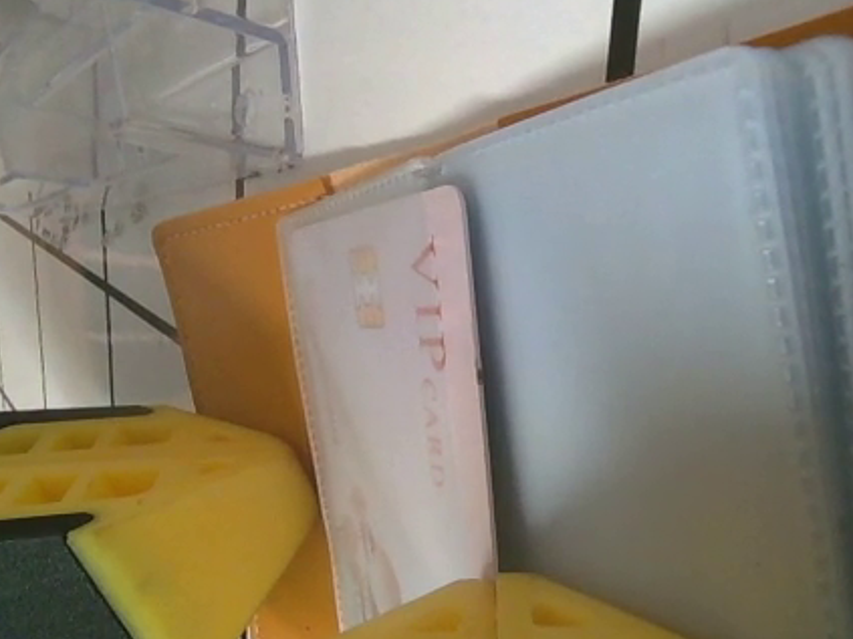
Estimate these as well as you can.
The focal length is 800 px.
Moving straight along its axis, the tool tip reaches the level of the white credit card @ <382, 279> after 23 millimeters.
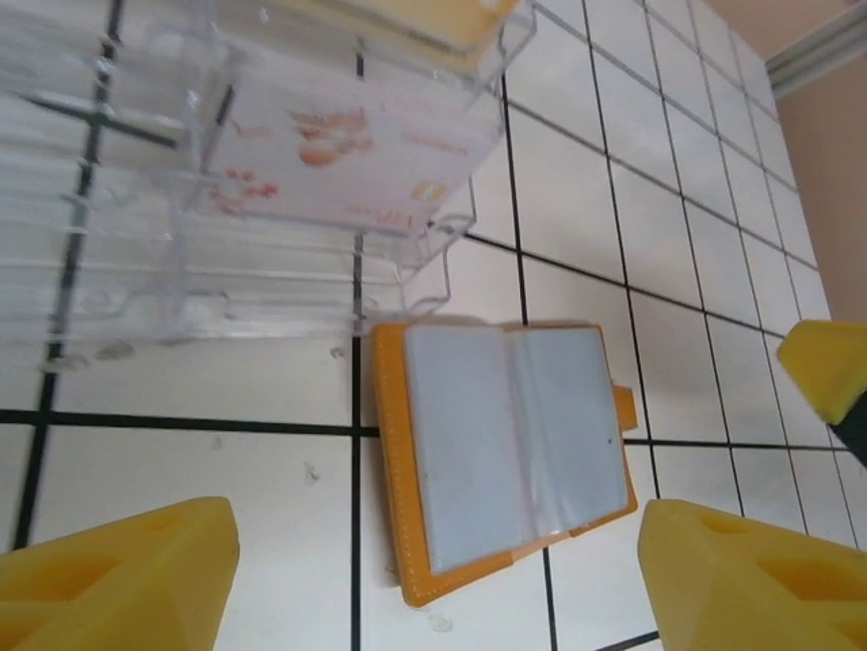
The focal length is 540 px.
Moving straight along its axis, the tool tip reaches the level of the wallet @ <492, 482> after 104 millimeters.
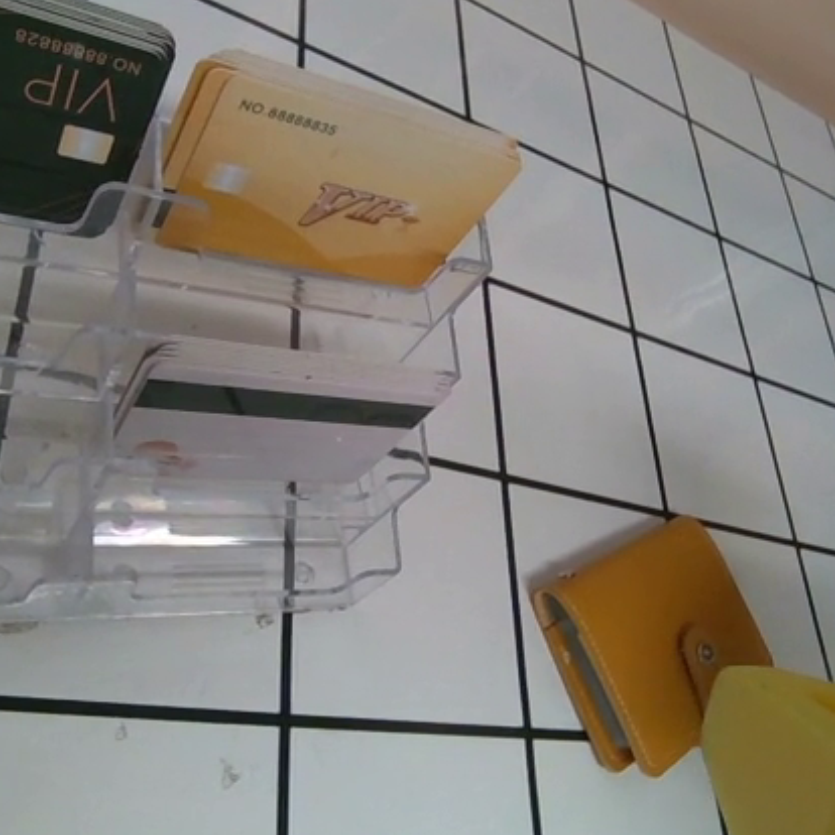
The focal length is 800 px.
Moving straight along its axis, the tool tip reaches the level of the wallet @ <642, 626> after 175 millimeters.
